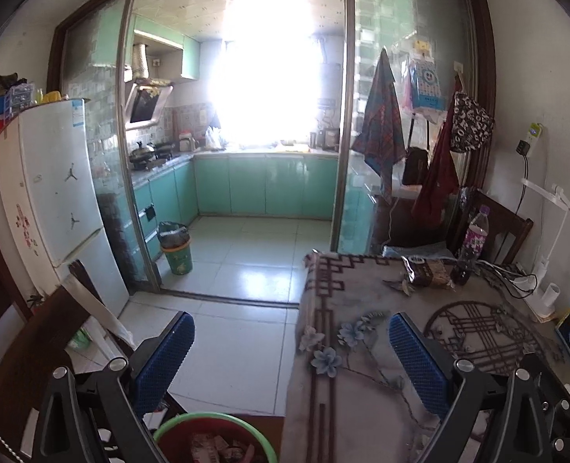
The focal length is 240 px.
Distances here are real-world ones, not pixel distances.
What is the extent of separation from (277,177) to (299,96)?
105.7cm

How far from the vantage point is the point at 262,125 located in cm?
278.6

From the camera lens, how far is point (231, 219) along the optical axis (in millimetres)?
2762

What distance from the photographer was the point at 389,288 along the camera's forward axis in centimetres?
58.7

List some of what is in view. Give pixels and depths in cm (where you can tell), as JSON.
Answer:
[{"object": "snack wrapper", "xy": [427, 273], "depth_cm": 58.7}, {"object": "table", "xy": [370, 376], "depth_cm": 36.2}, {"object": "bench", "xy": [370, 434], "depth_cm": 25.8}, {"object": "green-rimmed trash bin", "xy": [218, 450]}]

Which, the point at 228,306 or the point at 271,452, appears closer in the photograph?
the point at 271,452

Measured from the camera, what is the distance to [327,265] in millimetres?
679

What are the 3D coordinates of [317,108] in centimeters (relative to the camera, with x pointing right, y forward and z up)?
(37.1, 257.2, 145.9)

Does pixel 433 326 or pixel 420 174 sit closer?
pixel 433 326

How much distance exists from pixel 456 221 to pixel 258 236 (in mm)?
1786

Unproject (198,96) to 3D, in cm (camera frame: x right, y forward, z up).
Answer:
(-115.0, 268.8, 180.9)

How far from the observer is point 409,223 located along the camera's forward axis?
44.99 inches

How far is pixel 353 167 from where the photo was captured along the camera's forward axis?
1.11 metres

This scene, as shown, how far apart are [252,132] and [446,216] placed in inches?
95.77

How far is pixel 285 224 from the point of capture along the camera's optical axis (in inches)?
103.91

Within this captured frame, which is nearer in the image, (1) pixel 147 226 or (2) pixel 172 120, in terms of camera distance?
(1) pixel 147 226

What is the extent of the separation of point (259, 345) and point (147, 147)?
6.593 feet

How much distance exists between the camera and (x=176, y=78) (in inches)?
86.97
